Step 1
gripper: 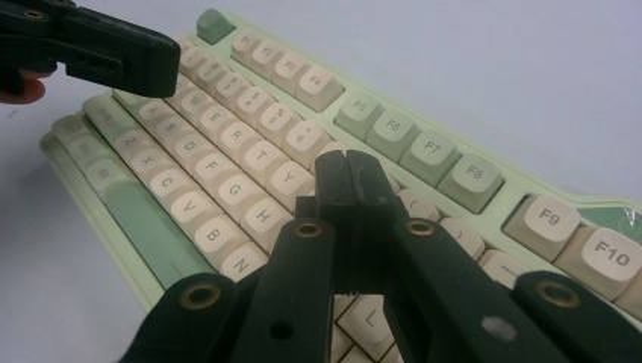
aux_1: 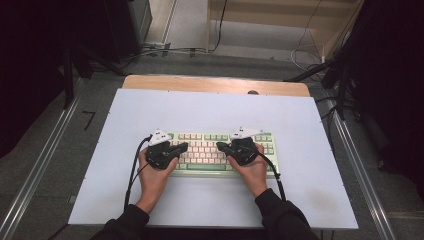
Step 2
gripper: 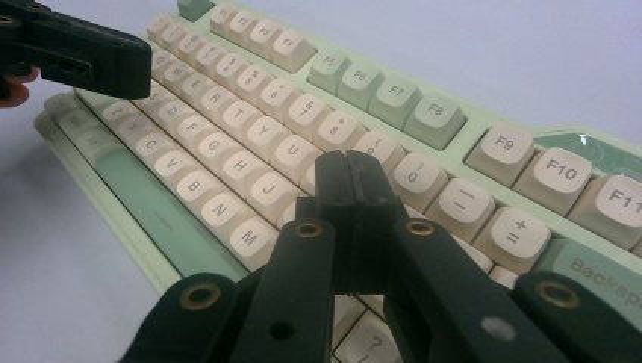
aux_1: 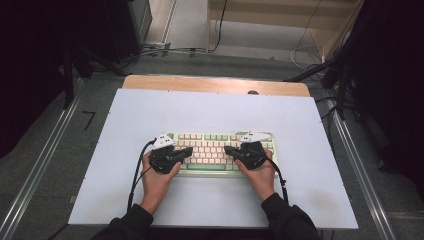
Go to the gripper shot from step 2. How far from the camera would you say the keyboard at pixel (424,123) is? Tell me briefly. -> 5 inches.
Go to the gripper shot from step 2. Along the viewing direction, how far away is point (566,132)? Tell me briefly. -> Close to 5 inches.
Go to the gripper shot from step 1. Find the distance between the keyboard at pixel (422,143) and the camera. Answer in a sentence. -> I'd estimate 5 inches.
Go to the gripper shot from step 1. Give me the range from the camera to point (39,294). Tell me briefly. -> Roughly 6 inches.
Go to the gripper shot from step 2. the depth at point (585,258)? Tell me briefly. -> Close to 4 inches.
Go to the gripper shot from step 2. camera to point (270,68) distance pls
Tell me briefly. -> Roughly 7 inches from the viewpoint.
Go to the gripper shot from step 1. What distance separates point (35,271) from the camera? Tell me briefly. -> Estimated at 6 inches.
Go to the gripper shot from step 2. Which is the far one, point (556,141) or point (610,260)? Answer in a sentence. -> The more distant is point (556,141).
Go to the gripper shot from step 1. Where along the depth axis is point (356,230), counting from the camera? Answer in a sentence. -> Point (356,230) sits about 3 inches away.
